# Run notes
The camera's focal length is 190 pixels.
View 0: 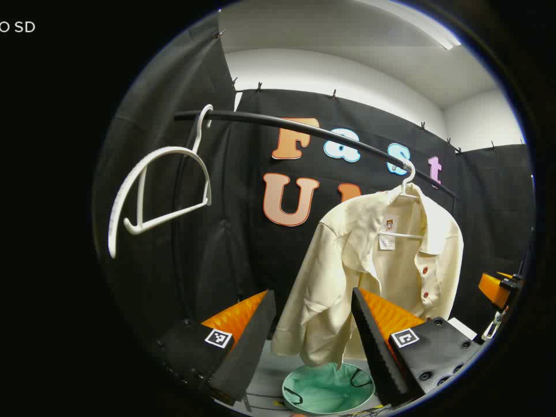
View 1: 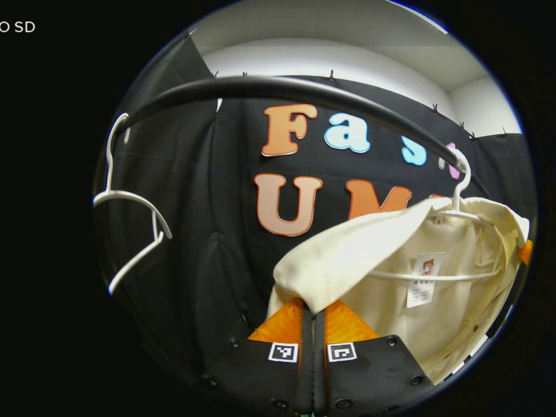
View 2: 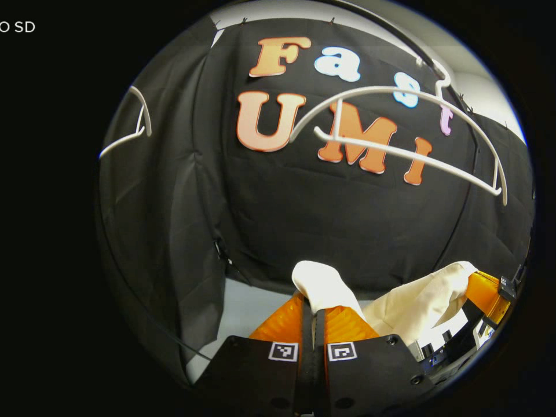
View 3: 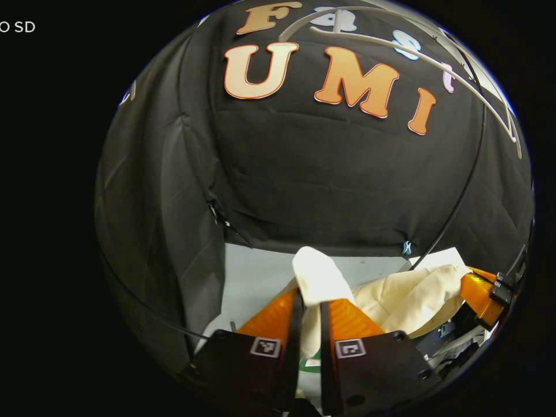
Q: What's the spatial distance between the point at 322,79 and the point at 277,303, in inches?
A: 29.4 in
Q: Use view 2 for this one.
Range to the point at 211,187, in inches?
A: 34.9 in
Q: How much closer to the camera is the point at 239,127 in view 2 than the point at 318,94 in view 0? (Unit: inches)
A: 10.5 in
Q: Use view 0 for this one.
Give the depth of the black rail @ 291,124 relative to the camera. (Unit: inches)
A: 9.7 in
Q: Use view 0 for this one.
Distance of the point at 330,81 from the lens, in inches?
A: 39.2 in
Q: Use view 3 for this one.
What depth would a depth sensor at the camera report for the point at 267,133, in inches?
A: 27.4 in
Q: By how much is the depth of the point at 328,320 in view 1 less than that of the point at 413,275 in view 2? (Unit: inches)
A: 35.8 in
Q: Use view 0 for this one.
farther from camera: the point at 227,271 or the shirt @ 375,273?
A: the point at 227,271
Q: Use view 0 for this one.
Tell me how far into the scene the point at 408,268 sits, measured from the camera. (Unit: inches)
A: 12.0 in
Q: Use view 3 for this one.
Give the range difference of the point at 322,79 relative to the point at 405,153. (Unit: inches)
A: -6.0 in
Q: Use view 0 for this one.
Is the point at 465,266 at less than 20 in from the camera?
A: nope
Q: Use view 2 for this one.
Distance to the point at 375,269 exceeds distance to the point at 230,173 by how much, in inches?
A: 6.6 in
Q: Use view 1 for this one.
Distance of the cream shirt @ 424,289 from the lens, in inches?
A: 5.6 in
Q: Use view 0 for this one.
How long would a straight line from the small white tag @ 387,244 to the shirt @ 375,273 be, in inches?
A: 3.0 in
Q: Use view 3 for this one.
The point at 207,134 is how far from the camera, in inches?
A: 28.5 in
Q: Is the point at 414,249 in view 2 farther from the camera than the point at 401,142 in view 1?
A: yep
